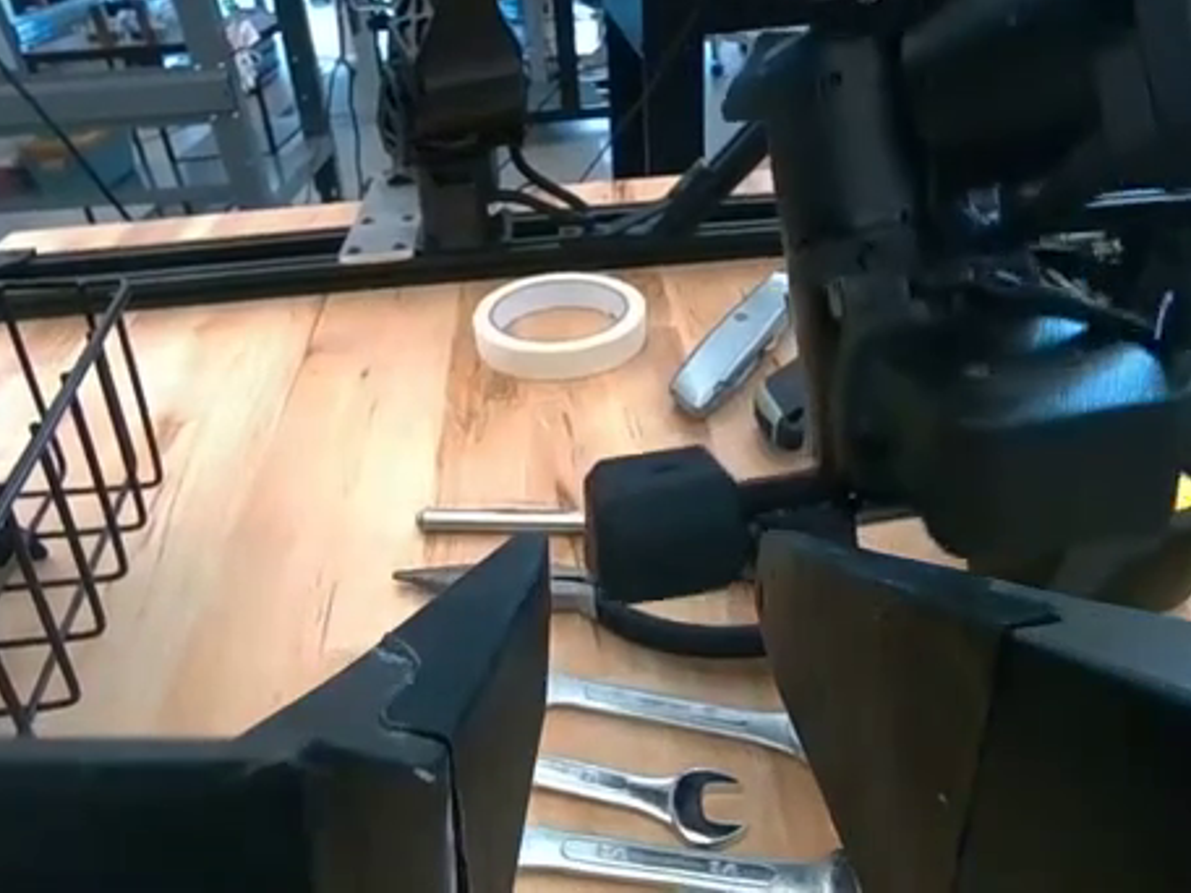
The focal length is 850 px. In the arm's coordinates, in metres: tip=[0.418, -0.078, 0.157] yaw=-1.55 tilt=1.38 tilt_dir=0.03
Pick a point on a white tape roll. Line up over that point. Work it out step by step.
White tape roll: pixel (560, 325)
Where the gripper would land: below the picture
Gap right in the picture ≈ -0.036 m
Gap up in the picture ≈ 0.374 m
Picture right, in the arm's axes = (cos(yaw), sin(yaw)) = (cos(-1.55), sin(-1.55)) = (0.021, -1.000)
Picture up, in the arm's axes = (-sin(yaw), cos(yaw)) = (1.000, 0.021)
Move = gap right × picture right + gap up × picture up = -0.036 × (0.021, -1.000) + 0.374 × (1.000, 0.021) = (0.373, 0.044) m
Goal = tip + move = (0.418, -0.078) + (0.373, 0.044) = (0.791, -0.034) m
Distance to move = √(0.373² + 0.044²) = 0.376 m
Lined up already (within 0.02 m)? 0.376 ≥ 0.02, so no
